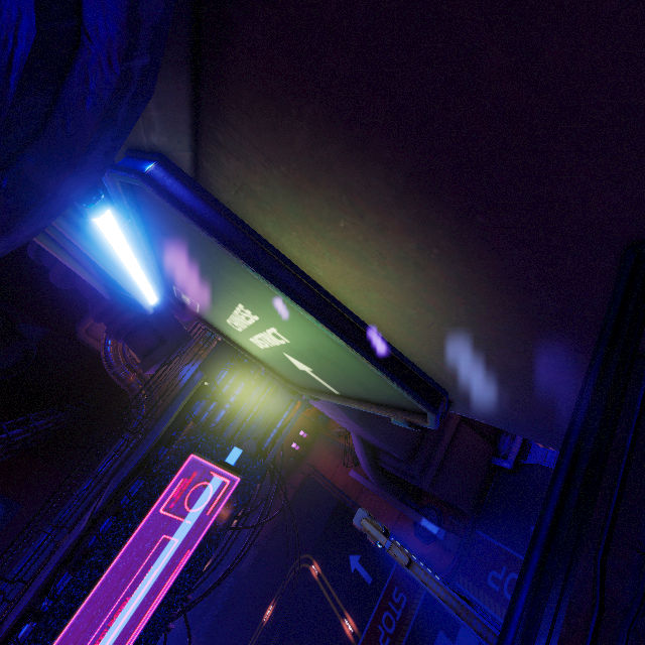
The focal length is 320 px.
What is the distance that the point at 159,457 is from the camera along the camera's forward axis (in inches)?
511

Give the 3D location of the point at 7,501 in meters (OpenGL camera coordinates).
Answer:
(-36.04, -20.47, -36.91)

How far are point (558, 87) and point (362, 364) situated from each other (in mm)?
3764

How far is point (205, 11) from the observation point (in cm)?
229

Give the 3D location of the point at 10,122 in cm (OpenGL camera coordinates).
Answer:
(-97, 62, -100)

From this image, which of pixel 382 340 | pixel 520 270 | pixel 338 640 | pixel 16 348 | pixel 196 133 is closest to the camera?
pixel 520 270

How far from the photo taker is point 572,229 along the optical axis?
6.87 feet

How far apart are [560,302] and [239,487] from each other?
14345 mm

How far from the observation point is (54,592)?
1101cm

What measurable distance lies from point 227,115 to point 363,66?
1589mm

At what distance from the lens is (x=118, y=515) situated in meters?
11.8

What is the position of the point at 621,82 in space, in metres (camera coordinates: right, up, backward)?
(1.33, 1.07, -1.44)

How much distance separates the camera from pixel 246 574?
101ft

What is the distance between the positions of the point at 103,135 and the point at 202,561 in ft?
53.6

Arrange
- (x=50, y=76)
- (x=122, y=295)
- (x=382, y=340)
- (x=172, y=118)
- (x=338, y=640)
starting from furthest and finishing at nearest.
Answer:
(x=338, y=640) → (x=122, y=295) → (x=382, y=340) → (x=172, y=118) → (x=50, y=76)

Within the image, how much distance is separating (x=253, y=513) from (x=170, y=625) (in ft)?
82.4

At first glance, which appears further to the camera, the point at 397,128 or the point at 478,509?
the point at 478,509

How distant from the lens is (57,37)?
2.92 feet

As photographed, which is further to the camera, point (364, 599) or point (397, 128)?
point (364, 599)

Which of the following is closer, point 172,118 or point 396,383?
point 172,118

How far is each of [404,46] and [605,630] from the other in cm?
355

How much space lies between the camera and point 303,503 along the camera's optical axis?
3117 centimetres

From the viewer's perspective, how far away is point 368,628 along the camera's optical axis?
1789 cm
